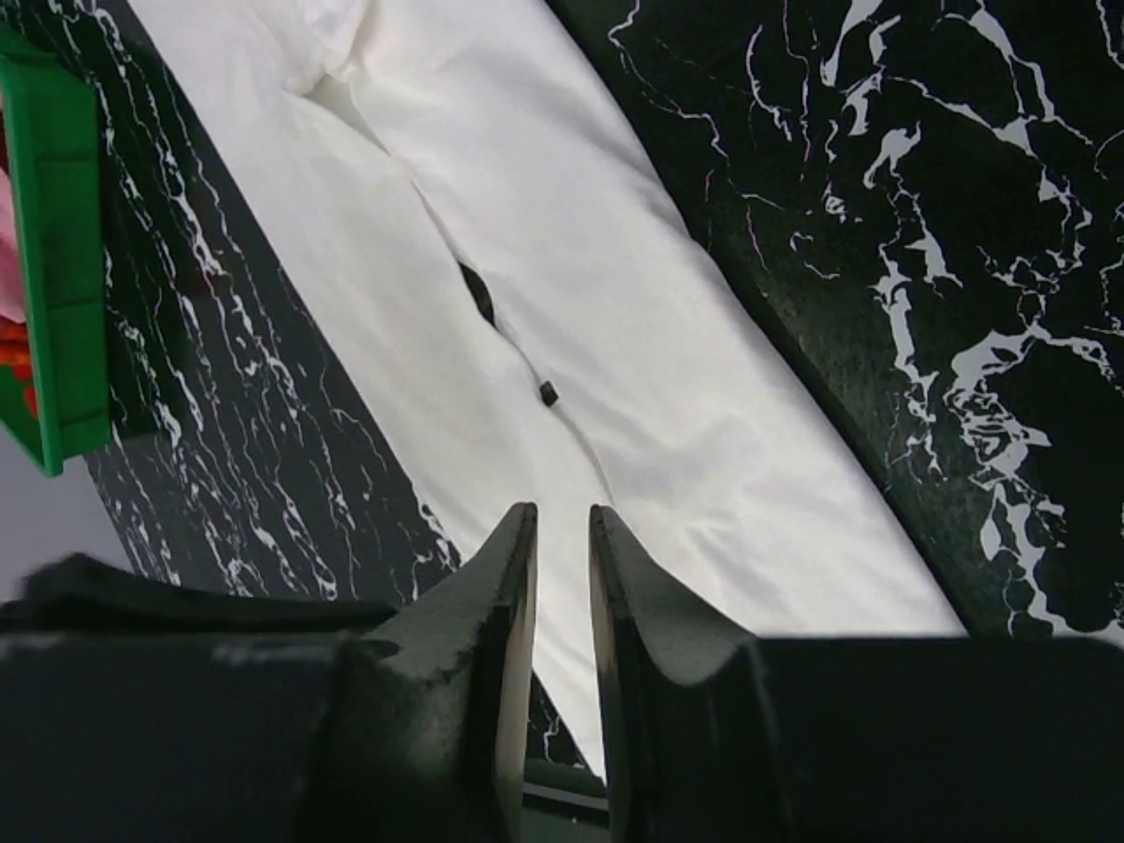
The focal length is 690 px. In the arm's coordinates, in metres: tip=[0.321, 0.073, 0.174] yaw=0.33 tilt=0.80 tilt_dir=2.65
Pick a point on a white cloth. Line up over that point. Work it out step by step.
White cloth: pixel (720, 461)
Spot straight below the gripper: (793, 373)
Error right in the image ≈ -0.028 m
Error up in the image ≈ -0.044 m
Image right, in the arm's axes = (cos(yaw), sin(yaw)) = (cos(0.33), sin(0.33)) = (0.946, 0.324)
Image up, in the arm's axes = (-sin(yaw), cos(yaw)) = (-0.324, 0.946)
Move = error right × image right + error up × image up = -0.028 × (0.946, 0.324) + (-0.044) × (-0.324, 0.946) = (-0.012, -0.051) m
Target = tip + move = (0.321, 0.073) + (-0.012, -0.051) = (0.309, 0.022) m
Length of the move = √((-0.012)² + (-0.051)²) = 0.052 m
Lined up to begin with (within 0.02 m)? 0.052 ≥ 0.02, so no
